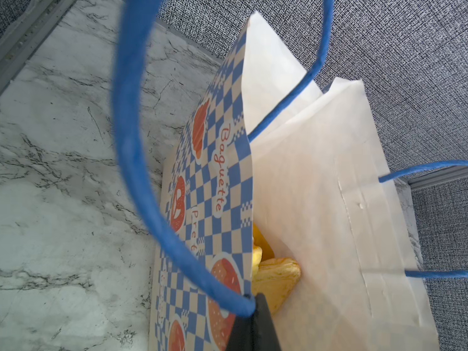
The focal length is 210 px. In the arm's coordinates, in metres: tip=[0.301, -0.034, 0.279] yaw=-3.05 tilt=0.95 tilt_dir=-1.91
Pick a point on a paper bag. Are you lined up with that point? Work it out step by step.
Paper bag: at (352, 225)
Where the gripper would land if lowered vertically: (245, 306)
Error right in the image ≈ 0.123 m
Error up in the image ≈ 0.049 m
Image right, in the arm's axes = (cos(yaw), sin(yaw)) = (cos(-3.05), sin(-3.05)) = (-0.996, -0.091)
Image up, in the arm's axes = (-sin(yaw), cos(yaw)) = (0.091, -0.996)
Move = error right × image right + error up × image up = 0.123 × (-0.996, -0.091) + 0.049 × (0.091, -0.996) = (-0.118, -0.060) m
Goal = tip + move = (0.301, -0.034) + (-0.118, -0.060) = (0.183, -0.094) m
Distance to move = √((-0.118)² + (-0.060)²) = 0.132 m
Lined up (within 0.02 m)? 0.132 ≥ 0.02, so no
